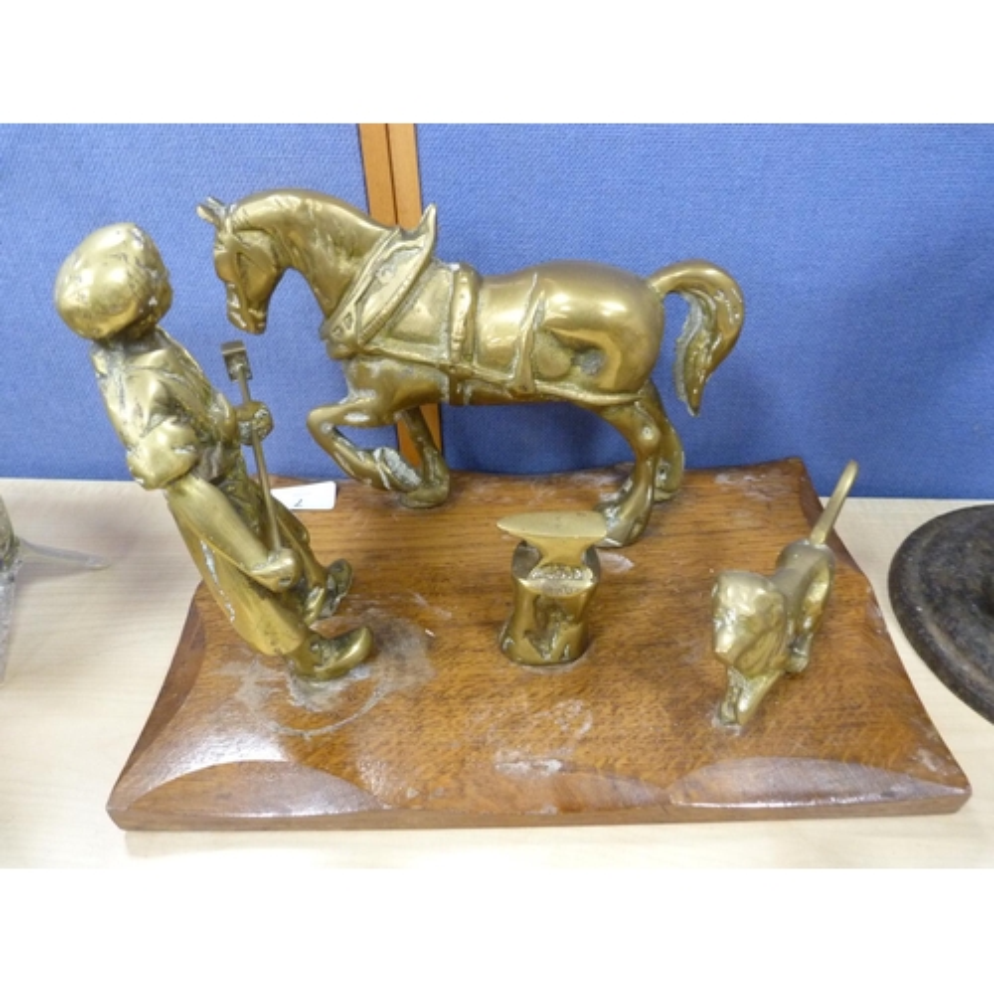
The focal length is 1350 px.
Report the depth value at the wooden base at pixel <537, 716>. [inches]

about 22.9 inches

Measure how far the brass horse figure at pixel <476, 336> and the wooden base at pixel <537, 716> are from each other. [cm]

about 16.6 centimetres

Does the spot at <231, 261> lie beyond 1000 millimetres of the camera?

no

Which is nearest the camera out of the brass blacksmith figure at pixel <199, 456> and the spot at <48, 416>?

the brass blacksmith figure at pixel <199, 456>

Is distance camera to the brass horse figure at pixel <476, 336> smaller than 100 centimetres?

yes

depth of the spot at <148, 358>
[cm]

about 51.6 centimetres

